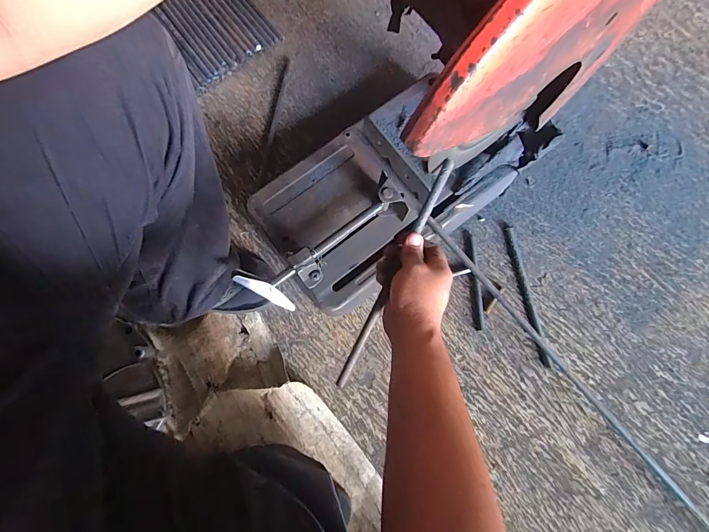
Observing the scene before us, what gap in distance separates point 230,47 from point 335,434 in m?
0.77

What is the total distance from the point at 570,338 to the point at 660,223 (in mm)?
296

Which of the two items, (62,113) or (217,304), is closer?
(62,113)

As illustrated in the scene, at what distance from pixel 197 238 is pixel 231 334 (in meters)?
0.19

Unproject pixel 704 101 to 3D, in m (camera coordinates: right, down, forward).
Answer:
(0.723, -0.340, 0.771)

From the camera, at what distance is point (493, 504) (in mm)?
251

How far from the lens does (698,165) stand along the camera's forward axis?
744 mm

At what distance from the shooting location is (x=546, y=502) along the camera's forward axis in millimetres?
609

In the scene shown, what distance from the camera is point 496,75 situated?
10.23 inches

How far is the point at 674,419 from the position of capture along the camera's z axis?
2.082 ft

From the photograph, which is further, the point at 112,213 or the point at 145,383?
the point at 145,383

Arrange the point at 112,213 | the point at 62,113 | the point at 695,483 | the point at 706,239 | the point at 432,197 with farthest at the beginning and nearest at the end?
the point at 706,239
the point at 695,483
the point at 432,197
the point at 112,213
the point at 62,113

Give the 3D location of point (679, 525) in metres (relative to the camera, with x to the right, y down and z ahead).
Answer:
(0.521, 0.416, 0.596)

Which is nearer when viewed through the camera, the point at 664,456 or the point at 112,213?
the point at 112,213

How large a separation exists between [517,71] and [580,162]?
0.58 metres

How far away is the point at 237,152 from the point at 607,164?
0.74 meters

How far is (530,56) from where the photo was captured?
0.27m

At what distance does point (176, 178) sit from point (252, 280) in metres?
0.20

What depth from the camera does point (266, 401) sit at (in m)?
0.63

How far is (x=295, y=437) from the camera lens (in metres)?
0.63

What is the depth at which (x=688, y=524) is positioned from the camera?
1.956 ft

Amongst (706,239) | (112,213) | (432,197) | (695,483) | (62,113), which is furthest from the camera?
(706,239)

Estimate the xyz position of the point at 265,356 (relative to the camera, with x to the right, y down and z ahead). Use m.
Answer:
(-0.156, 0.158, 0.649)
